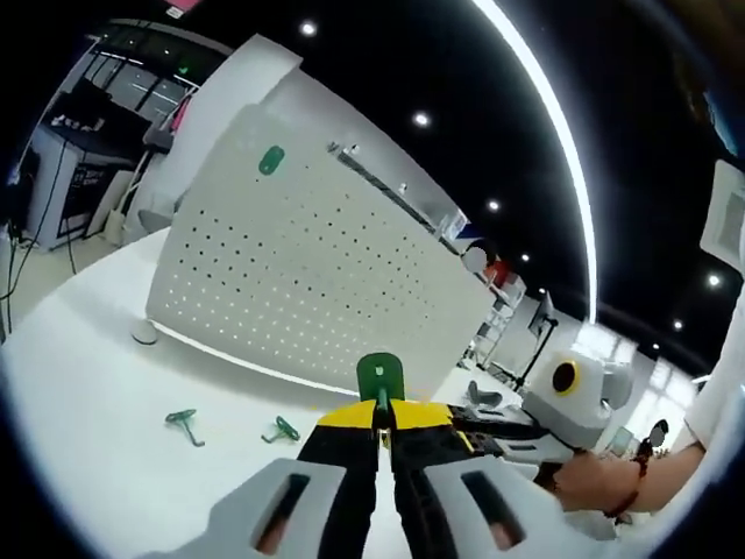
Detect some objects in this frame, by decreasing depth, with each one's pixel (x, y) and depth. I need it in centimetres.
1. black monitor: [544, 315]; 183.0 cm
2. white pegboard: [277, 255]; 34.0 cm

